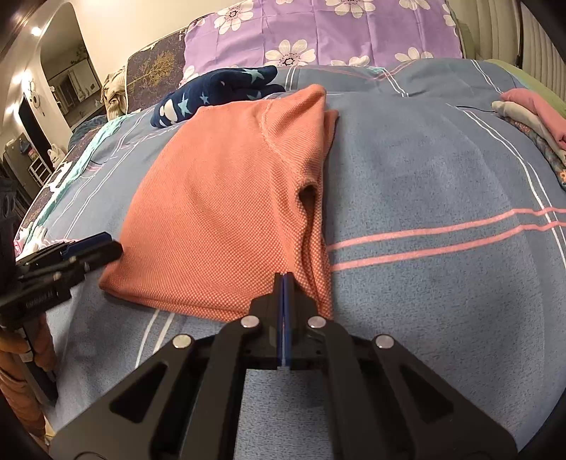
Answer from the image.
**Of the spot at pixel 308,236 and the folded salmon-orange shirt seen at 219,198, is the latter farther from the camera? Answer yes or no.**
Yes

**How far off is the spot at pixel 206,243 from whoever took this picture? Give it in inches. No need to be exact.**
About 5 in

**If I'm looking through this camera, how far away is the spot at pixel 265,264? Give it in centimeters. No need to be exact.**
About 12 cm

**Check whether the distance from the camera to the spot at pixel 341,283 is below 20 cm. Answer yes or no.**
Yes

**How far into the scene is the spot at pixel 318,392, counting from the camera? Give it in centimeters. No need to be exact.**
About 8 cm

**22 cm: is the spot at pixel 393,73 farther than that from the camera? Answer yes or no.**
Yes

